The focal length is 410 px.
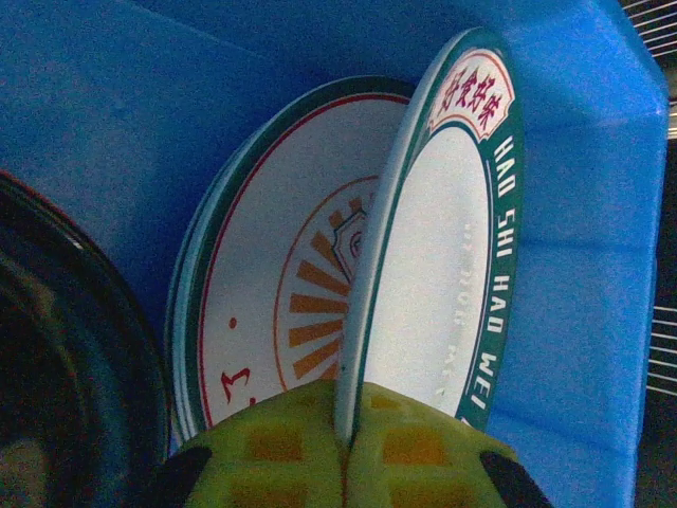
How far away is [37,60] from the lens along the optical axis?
0.338 ft

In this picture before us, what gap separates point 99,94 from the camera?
0.370ft

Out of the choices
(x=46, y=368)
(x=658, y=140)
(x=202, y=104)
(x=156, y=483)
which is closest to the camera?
(x=156, y=483)

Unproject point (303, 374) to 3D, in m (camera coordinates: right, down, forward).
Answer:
(-0.012, 0.041, 0.141)

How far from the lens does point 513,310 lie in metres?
0.223

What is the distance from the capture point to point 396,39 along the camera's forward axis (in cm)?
13.0

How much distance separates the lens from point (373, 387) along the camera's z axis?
0.084 meters

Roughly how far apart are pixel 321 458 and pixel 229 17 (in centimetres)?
12.1

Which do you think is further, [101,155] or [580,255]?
[580,255]

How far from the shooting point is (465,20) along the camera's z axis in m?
0.118

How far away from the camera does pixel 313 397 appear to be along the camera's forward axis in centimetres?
8.1

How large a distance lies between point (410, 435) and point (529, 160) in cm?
18.7

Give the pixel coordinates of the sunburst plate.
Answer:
(286,307)

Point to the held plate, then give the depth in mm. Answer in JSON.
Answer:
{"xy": [444, 286], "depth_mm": 160}

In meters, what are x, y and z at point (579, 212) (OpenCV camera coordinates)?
(0.118, -0.020, 0.201)

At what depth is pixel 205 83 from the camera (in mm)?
132

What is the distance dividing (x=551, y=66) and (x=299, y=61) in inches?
3.49

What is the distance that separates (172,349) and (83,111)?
6.9cm

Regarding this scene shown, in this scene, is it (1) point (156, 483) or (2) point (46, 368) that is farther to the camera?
(2) point (46, 368)
